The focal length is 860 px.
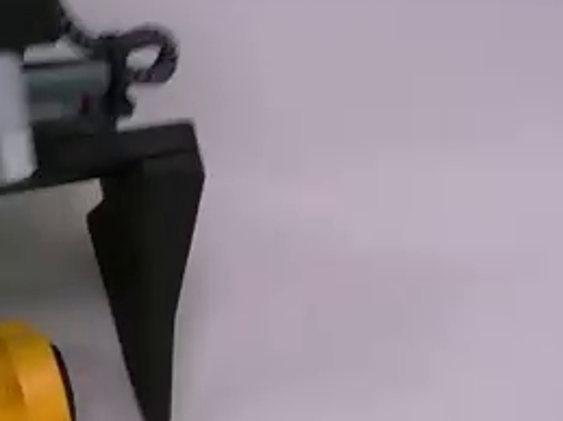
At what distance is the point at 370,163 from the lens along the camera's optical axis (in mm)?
348

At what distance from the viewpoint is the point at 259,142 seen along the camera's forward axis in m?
0.341

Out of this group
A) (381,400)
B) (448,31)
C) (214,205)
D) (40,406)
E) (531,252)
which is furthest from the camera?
(448,31)

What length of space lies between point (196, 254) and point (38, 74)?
11.4 centimetres

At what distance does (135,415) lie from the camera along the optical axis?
257 millimetres

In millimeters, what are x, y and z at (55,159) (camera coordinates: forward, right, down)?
(216, -58, -13)

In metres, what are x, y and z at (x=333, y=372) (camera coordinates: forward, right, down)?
(0.284, 0.017, 0.054)

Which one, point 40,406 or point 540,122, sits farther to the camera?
point 540,122

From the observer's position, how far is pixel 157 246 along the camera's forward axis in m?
0.235

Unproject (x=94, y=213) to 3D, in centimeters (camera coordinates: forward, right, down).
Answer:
(27.5, -6.1, 0.1)

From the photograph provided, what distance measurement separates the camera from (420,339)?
30.0 cm

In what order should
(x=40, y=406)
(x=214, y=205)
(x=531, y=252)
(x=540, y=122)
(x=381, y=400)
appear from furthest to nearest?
(x=540, y=122) > (x=531, y=252) > (x=214, y=205) > (x=381, y=400) > (x=40, y=406)

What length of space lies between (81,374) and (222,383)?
4.5cm

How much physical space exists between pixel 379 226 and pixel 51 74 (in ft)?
0.523

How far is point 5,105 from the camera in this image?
15.8cm

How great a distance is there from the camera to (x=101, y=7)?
1.214ft

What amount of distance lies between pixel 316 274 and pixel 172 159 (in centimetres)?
9.3

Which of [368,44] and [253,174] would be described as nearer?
[253,174]

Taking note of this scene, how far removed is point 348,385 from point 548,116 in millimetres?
171

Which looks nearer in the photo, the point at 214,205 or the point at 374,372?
the point at 374,372

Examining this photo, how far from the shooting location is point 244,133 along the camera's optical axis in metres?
0.343

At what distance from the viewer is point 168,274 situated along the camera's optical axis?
23.8cm

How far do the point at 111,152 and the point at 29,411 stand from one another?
0.243ft
